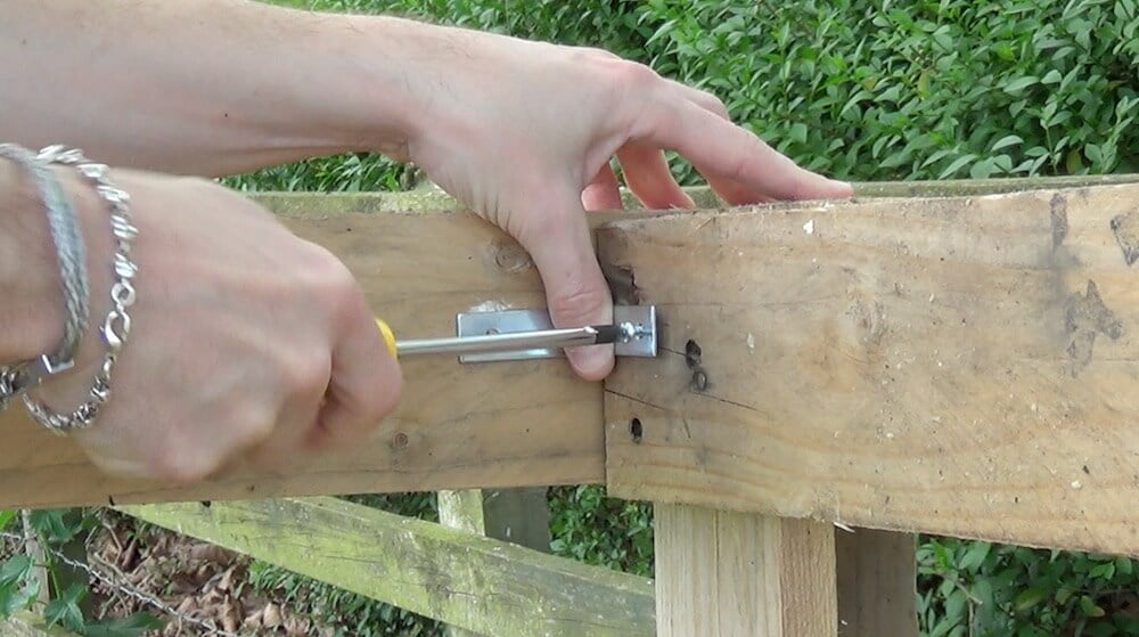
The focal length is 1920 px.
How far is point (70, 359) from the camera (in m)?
0.52
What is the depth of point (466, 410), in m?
0.70
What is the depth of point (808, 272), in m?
0.63
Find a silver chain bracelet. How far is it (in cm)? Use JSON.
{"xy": [119, 294], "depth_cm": 52.3}
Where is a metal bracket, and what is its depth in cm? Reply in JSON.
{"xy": [540, 321], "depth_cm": 70.2}
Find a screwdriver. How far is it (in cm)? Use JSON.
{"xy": [510, 339], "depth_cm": 68.2}
